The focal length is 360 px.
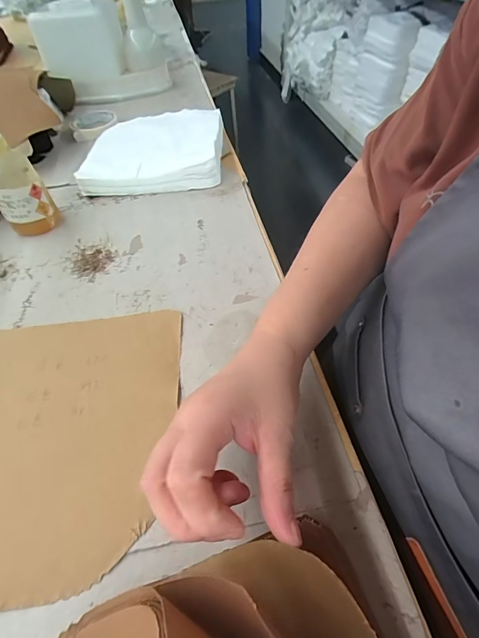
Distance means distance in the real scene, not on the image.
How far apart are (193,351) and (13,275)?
26.1 centimetres

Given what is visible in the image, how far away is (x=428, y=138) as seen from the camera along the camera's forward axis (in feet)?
0.742

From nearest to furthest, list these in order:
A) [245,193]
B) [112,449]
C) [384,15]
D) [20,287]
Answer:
[112,449] < [20,287] < [245,193] < [384,15]

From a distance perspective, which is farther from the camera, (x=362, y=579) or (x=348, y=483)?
(x=348, y=483)

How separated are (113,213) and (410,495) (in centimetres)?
48.3

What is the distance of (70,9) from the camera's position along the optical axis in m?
0.696

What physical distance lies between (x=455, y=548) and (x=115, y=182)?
560mm

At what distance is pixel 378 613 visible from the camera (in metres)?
0.213

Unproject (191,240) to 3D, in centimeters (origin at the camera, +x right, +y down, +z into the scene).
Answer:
(-6.1, -10.0, 45.8)

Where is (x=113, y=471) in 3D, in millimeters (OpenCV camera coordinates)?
(-97, 118, 277)

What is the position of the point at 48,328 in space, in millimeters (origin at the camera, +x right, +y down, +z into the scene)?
(-199, 10, 376)

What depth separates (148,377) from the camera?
0.331m

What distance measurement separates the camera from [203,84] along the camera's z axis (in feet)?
2.856

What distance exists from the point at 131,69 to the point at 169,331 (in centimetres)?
75.8

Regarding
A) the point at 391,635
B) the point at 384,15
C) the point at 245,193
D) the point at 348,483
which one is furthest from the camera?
the point at 384,15

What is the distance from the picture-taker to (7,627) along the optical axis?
0.222m

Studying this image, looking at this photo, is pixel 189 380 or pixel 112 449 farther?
pixel 189 380

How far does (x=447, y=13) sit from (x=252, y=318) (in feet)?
6.804

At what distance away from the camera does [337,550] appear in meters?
0.221

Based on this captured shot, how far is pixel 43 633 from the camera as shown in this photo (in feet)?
0.722

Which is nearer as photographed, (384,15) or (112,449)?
(112,449)

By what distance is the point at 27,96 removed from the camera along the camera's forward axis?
25.23 inches

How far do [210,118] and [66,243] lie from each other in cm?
35.6
